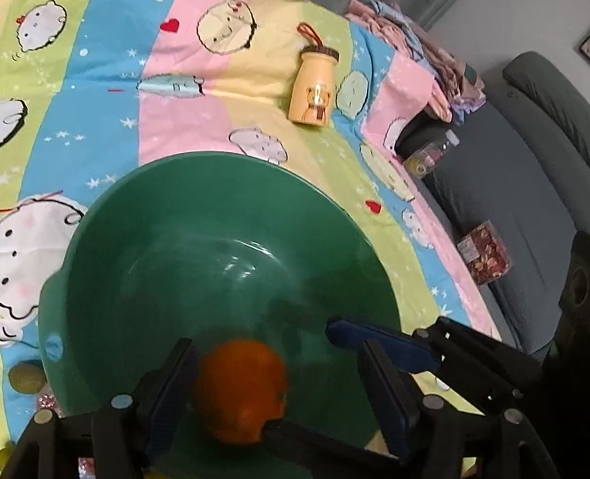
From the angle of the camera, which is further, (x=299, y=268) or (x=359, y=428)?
(x=299, y=268)

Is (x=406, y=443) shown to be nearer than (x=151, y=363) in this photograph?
Yes

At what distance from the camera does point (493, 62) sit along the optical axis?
0.833 metres

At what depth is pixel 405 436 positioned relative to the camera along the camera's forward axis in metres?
0.062

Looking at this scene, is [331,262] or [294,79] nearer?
[331,262]

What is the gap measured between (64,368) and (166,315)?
10.1 centimetres

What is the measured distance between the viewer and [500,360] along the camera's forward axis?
11.7 cm

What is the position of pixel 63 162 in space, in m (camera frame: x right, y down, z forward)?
(-0.215, -0.079, 0.204)

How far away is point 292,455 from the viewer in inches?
2.94

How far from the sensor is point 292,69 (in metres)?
0.437

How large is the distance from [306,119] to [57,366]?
0.442 metres

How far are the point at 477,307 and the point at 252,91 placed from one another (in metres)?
0.572

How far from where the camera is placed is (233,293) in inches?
8.77

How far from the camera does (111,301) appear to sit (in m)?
0.153

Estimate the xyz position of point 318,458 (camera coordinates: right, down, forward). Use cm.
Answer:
(0.8, 6.6, 7.1)

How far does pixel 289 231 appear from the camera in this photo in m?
0.243

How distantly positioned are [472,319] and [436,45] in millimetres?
699

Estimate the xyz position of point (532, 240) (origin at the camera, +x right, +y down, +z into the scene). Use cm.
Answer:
(59.7, -1.6, 55.4)

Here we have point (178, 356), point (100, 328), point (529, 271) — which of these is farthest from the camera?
point (529, 271)

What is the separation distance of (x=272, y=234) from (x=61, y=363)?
189mm

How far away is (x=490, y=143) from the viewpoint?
639 millimetres

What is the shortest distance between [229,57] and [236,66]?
0.020m

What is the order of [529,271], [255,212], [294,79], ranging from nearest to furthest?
[255,212] < [294,79] < [529,271]
